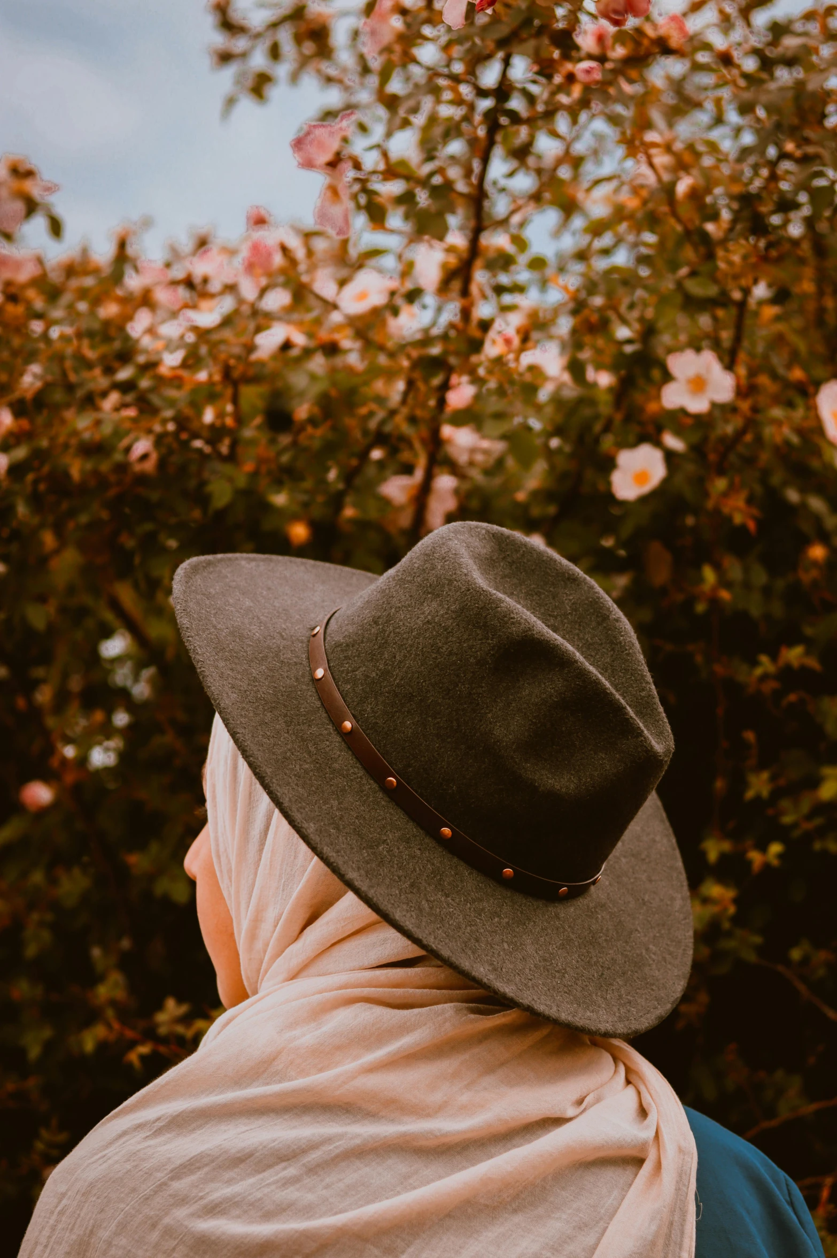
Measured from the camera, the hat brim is 60 centimetres away.
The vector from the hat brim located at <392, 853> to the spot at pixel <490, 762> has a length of 7 centimetres.
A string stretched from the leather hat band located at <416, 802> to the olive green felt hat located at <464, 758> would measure 4 centimetres.
